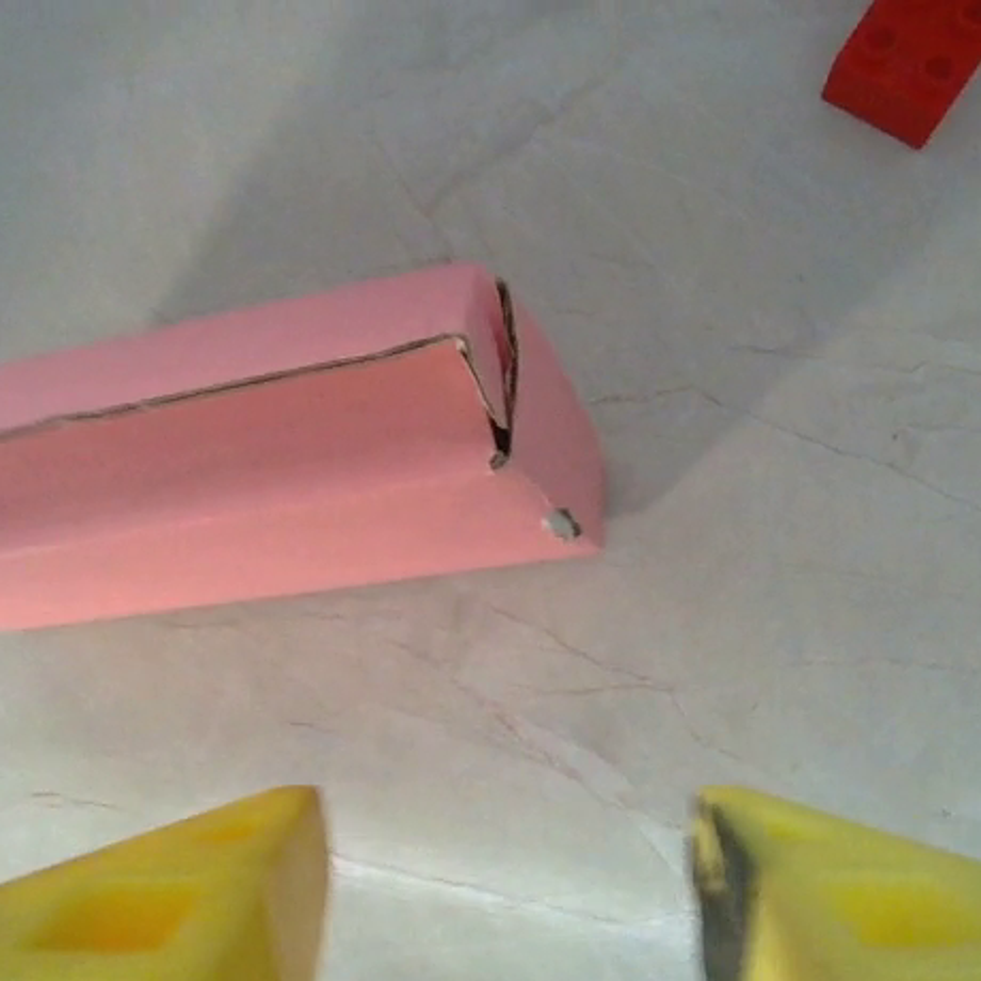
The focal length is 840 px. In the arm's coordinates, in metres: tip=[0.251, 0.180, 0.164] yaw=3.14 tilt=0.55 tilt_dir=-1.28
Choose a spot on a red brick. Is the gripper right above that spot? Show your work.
Red brick: pixel (920, 60)
Going straight down, the gripper lands at: (597, 671)
Offset right in the image: about 0.087 m
Offset up in the image: about 0.156 m
Image right, in the arm's axes = (cos(yaw), sin(yaw)) = (cos(3.14), sin(3.14)) = (-1.000, 0.002)
Image up, in the arm's axes = (-sin(yaw), cos(yaw)) = (-0.002, -1.000)
Move = offset right * image right + offset up * image up = 0.087 * (-1.000, 0.002) + 0.156 * (-0.002, -1.000) = (-0.087, -0.156) m
Target = tip + move = (0.251, 0.180) + (-0.087, -0.156) = (0.164, 0.024) m
Length of the move = sqrt((-0.087)^2 + (-0.156)^2) = 0.179 m
Lined up (within 0.02 m)? 0.179 >= 0.02, so no
